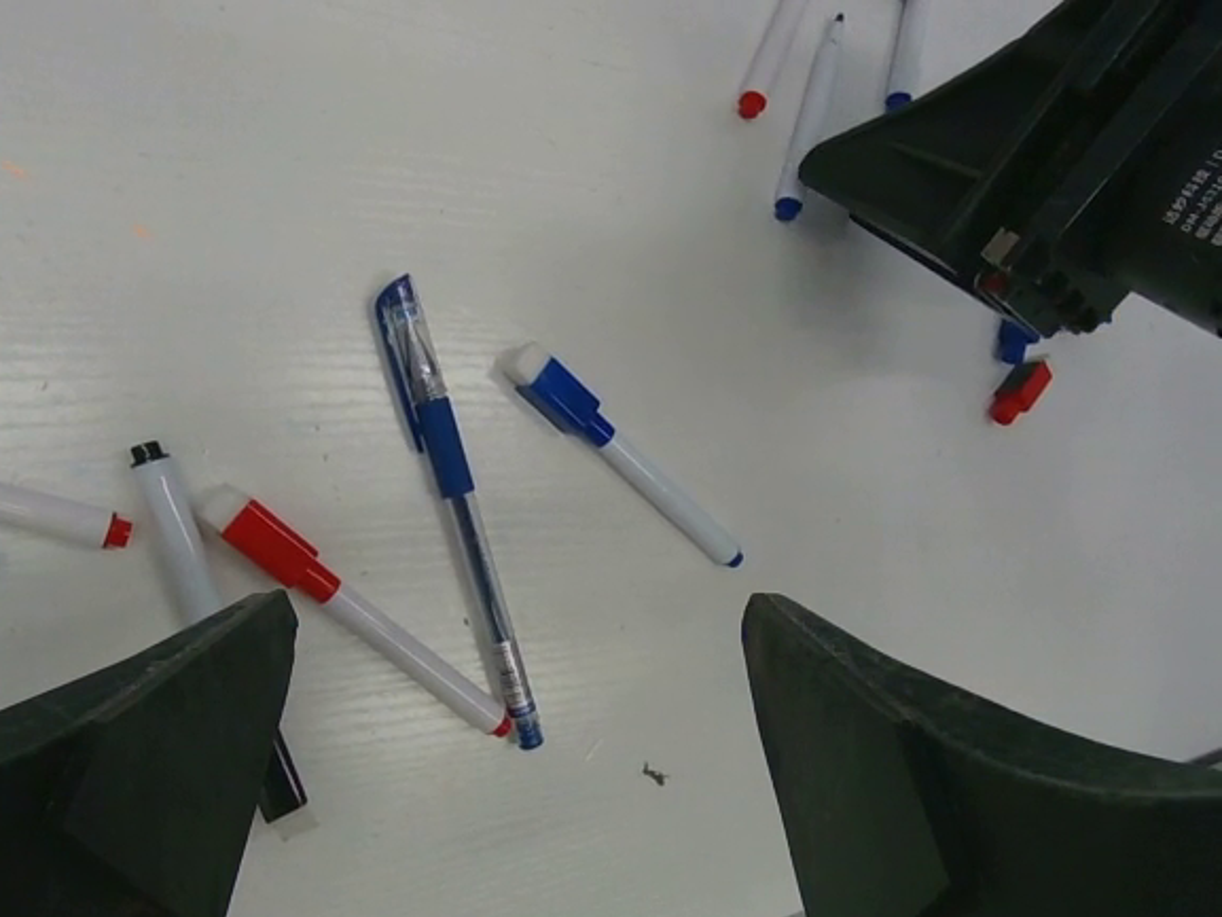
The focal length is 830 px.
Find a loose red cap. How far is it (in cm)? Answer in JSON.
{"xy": [1021, 392], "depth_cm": 36.7}
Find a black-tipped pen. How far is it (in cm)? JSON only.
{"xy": [172, 530], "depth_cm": 20.9}
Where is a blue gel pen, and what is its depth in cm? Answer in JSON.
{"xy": [443, 450], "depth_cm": 24.2}
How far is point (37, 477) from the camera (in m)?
0.200
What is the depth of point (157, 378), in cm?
21.2
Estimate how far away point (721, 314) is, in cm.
29.9
